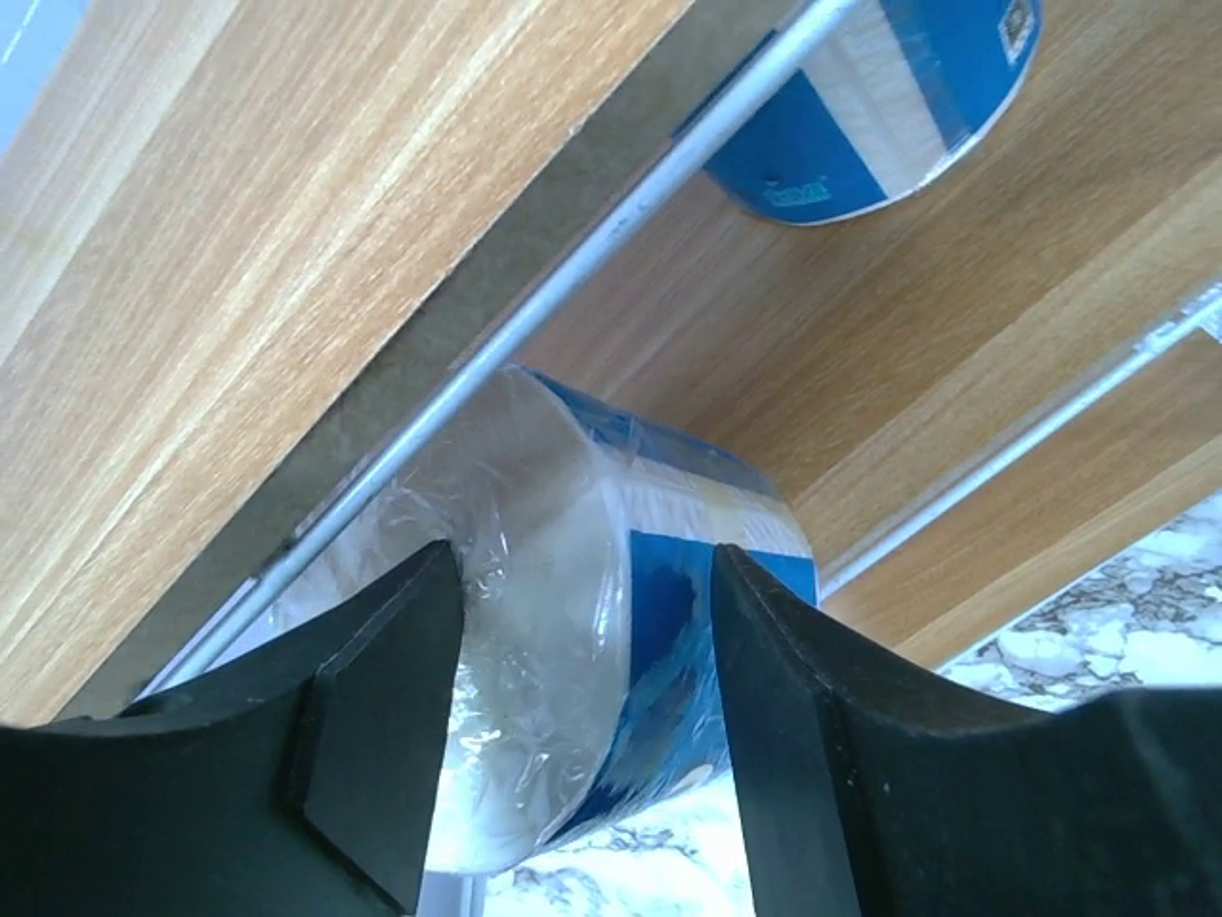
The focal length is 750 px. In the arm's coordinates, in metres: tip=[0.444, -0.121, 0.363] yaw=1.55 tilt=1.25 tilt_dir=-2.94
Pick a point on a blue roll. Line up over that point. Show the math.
Blue roll: pixel (671, 526)
Going straight down, the gripper lands at: (584, 561)
Offset right in the image ≈ 0.019 m
Offset up in the image ≈ 0.005 m
Image right, in the arm's axes = (cos(yaw), sin(yaw)) = (cos(1.55), sin(1.55)) = (0.021, 1.000)
Image up, in the arm's axes = (-sin(yaw), cos(yaw)) = (-1.000, 0.021)
Move = offset right · image right + offset up · image up = 0.019 · (0.021, 1.000) + 0.005 · (-1.000, 0.021) = (-0.005, 0.019) m
Target = tip + move = (0.444, -0.121) + (-0.005, 0.019) = (0.439, -0.102) m
Length of the move = √((-0.005)² + 0.019²) = 0.01965 m
Already lined up (within 0.02 m)? 0.01965 < 0.02, so yes
